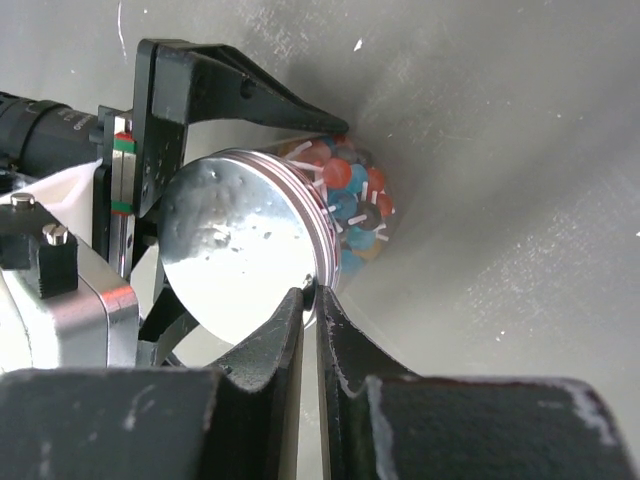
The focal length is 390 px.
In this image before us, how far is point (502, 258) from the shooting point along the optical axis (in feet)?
0.701

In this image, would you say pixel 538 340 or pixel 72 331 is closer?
pixel 72 331

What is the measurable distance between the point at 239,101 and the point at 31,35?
0.276 m

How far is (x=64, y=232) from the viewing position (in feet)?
0.322

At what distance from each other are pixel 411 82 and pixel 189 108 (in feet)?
0.413

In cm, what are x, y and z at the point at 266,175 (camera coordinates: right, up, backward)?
(-1.9, 2.5, -14.3)

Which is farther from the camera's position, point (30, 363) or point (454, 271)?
point (454, 271)

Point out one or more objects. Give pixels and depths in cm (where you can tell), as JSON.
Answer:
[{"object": "clear round jar", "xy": [352, 212]}, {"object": "candies", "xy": [345, 180], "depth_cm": 19.4}, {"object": "dimpled round silver metal lid", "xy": [235, 251], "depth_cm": 15.7}]

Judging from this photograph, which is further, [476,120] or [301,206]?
[476,120]

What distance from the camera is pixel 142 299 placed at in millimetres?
357

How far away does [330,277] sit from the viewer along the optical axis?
153 mm

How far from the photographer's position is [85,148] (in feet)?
0.527

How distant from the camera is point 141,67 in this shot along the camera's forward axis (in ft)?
0.402

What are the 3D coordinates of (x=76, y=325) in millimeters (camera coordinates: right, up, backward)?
(-60, -20, -96)

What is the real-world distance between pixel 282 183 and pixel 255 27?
142mm

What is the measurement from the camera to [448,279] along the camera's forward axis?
23.0cm

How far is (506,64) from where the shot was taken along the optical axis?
18.6 cm

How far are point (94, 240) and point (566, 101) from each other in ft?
0.695
